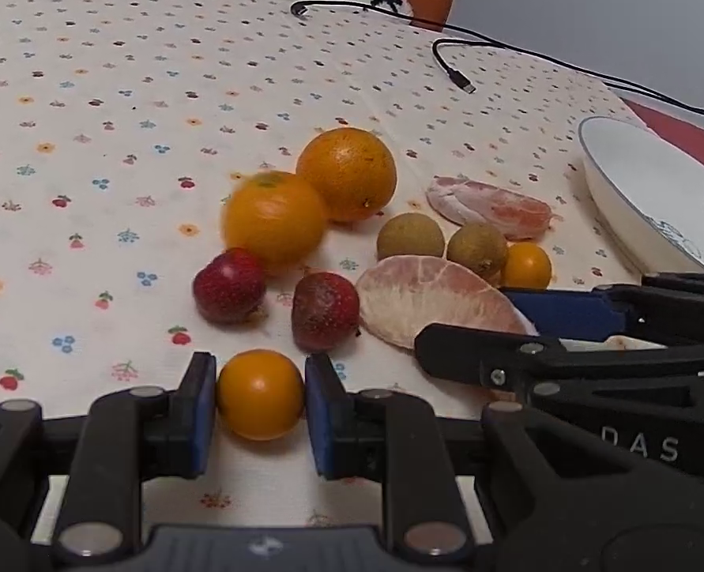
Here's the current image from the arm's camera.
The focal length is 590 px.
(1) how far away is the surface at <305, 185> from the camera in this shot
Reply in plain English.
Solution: The z-distance from the camera to the surface at <305, 185> is 21.9 cm.
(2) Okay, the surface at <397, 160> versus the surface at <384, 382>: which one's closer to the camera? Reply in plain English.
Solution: Comparing the surface at <397, 160> and the surface at <384, 382>, the smaller distance from the camera belongs to the surface at <384, 382>.
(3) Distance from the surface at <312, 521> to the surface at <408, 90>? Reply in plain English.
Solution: Going straight from the surface at <408, 90> to the surface at <312, 521> covers 34.0 cm.
